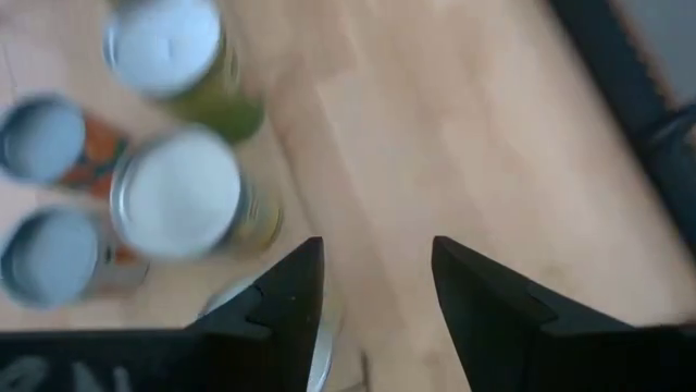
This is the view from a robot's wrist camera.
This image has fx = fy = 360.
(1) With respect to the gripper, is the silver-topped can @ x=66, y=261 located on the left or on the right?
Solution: left
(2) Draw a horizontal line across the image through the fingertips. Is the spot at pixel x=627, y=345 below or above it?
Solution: Below.
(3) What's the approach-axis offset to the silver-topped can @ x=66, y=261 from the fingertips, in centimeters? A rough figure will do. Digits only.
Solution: 10
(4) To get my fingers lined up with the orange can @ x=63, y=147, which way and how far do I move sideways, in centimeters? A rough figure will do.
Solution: 20 left
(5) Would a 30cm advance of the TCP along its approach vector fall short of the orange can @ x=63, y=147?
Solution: No.
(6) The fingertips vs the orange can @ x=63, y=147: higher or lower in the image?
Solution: Lower.
